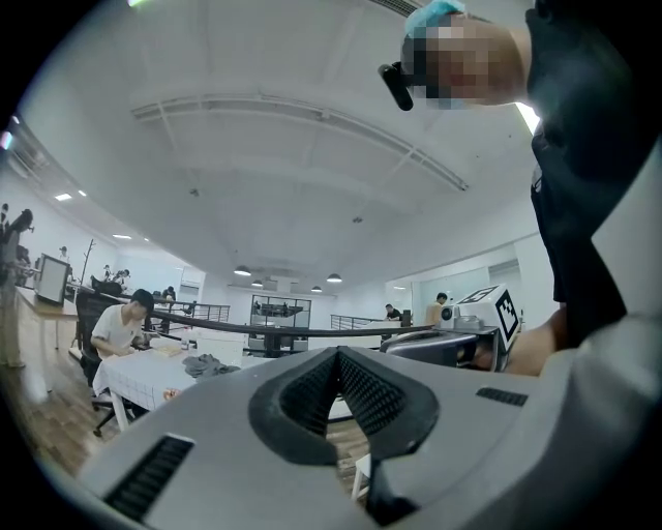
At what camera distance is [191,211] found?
10.092 ft

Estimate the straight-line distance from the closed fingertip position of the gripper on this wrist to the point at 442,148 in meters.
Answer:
2.85

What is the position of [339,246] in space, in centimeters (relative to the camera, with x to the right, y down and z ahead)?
(28.0, -72.9, 565.0)

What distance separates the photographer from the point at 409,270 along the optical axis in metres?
3.68

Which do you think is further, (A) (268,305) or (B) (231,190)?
(A) (268,305)

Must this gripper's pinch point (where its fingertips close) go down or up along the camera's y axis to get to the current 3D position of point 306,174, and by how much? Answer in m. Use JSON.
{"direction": "up", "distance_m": 1.761}

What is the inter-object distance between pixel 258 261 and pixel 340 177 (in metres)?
4.89

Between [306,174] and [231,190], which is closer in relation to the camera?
[306,174]

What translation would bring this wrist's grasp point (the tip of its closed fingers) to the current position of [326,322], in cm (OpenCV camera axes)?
(-25.0, 228.9, 623.4)

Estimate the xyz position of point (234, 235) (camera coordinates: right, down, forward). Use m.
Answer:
(-3.452, -1.108, 4.937)

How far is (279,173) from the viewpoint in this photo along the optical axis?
2511 mm

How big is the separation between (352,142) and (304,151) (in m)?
0.80

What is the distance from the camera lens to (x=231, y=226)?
14.513ft

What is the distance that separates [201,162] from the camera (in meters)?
2.10

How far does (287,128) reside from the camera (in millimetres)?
1804

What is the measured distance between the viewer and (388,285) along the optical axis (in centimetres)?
492.3

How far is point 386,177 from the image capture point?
103.18 inches

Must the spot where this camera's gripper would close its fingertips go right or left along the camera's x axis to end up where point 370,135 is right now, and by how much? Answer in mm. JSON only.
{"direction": "right", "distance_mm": 510}

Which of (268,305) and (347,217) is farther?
(268,305)

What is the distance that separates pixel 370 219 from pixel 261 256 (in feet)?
15.09

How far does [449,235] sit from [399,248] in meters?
1.41

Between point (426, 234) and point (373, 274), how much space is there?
220.0 cm

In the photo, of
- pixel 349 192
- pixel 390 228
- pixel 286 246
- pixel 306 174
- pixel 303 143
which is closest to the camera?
pixel 303 143

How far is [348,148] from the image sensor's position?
2.15m

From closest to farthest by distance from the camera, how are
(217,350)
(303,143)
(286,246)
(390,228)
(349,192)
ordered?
1. (217,350)
2. (303,143)
3. (349,192)
4. (390,228)
5. (286,246)

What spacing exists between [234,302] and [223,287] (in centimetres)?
82.7

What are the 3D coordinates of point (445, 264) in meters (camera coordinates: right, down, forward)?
(2.335, -0.049, 2.814)
